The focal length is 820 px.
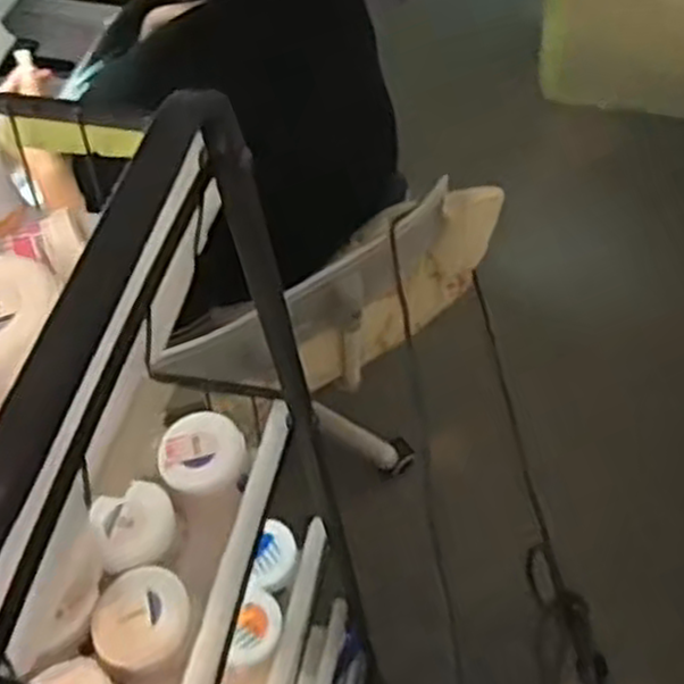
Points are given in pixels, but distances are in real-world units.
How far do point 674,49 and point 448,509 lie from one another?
103.6 cm

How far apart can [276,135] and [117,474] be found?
20.21 inches

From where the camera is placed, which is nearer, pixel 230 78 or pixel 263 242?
pixel 263 242

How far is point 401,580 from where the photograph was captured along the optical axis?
4.632 feet

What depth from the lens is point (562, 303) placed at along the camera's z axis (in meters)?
1.550

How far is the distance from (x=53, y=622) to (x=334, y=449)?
923 mm

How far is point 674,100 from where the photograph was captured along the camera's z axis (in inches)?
66.44

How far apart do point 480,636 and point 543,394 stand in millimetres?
426

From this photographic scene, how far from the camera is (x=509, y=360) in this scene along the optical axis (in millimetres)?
1563

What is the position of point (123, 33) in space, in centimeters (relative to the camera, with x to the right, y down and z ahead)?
(-18.9, -26.9, 71.5)

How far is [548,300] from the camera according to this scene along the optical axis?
5.117 feet

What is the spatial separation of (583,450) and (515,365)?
0.647 feet

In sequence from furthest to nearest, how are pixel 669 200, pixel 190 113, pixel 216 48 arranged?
pixel 669 200, pixel 216 48, pixel 190 113

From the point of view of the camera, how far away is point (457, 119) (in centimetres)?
155.5

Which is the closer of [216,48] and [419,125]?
[216,48]

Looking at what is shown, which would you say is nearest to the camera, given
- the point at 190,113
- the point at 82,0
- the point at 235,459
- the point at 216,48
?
the point at 190,113

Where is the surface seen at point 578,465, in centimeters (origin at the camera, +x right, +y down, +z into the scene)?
(43.2, 22.1, 150.0)

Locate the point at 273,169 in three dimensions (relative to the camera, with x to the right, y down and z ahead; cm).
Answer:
(-6.6, -17.0, 80.6)

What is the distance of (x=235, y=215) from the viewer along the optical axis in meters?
0.367

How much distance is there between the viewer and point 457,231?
0.945 metres

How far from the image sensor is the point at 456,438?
143.7cm

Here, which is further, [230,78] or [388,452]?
[388,452]

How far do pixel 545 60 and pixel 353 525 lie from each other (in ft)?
3.527
